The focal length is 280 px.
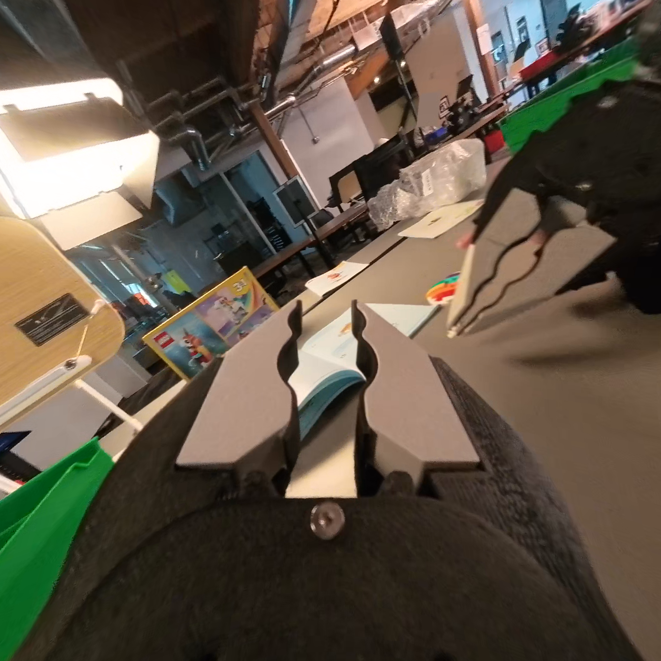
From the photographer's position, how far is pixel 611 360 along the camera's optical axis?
0.168m

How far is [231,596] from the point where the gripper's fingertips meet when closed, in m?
0.124

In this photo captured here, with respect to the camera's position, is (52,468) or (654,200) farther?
(52,468)

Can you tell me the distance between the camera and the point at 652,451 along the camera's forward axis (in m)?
0.126

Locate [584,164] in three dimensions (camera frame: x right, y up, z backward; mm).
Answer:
(146, 95, -159)

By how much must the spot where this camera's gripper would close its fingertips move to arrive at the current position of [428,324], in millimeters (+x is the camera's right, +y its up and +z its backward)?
(107, -9, -152)

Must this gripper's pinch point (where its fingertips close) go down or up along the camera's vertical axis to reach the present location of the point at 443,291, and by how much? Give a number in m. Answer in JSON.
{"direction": "up", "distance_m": 0.031}

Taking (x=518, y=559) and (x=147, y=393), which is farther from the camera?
(x=147, y=393)

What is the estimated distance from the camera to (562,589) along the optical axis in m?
0.045

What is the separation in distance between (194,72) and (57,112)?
5012 millimetres

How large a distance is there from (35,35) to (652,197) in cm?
353.6

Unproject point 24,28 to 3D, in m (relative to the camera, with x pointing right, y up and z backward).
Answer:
(-2.083, 2.054, -1.886)

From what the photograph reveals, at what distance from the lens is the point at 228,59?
12.686ft

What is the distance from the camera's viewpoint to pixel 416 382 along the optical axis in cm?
8.5

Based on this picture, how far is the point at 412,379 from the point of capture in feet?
0.282

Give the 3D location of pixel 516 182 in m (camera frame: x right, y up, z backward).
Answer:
(0.120, 0.095, -0.179)

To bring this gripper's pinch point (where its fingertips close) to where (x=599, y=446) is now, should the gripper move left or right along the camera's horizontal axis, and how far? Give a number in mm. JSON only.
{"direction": "right", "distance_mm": 133}

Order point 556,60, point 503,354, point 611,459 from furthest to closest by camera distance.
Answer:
point 556,60 > point 503,354 > point 611,459

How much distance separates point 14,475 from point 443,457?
78.82 inches

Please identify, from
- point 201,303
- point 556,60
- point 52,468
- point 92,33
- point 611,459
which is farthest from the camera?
point 556,60

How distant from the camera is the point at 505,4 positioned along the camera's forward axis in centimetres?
496.0

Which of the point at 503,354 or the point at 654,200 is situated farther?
the point at 503,354

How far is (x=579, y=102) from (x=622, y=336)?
0.466ft

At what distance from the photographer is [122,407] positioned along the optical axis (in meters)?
4.274

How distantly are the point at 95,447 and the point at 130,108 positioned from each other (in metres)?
4.544

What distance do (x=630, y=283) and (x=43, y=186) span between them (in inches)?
29.07

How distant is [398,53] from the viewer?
2.657 meters
